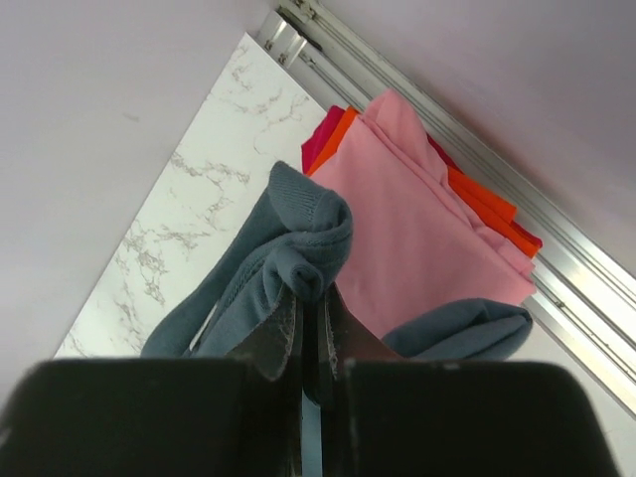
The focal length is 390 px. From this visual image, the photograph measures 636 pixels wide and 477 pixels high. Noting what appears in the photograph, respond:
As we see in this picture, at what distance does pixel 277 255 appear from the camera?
0.133 meters

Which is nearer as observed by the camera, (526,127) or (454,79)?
(526,127)

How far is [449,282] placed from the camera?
0.289 m

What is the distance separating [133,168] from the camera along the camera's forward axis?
527 mm

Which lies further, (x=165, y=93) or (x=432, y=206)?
(x=165, y=93)

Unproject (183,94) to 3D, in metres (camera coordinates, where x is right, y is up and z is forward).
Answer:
(-0.168, 0.182, 0.487)

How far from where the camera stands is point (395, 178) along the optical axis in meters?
0.316

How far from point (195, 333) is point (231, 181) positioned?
0.342 metres

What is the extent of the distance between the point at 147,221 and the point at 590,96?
55.5 cm

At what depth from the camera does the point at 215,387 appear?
3.3cm

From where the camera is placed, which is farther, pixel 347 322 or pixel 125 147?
pixel 125 147

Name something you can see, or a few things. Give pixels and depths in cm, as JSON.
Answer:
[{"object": "pink t-shirt", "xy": [417, 238], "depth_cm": 30.6}]

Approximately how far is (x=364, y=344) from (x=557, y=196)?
317 millimetres

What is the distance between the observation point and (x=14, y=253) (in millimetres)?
508

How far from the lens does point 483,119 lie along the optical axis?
1.097 ft

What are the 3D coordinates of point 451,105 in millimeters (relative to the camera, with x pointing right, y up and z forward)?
(128, 127, 366)

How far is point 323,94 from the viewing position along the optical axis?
0.433 metres

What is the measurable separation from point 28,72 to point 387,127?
0.336 metres
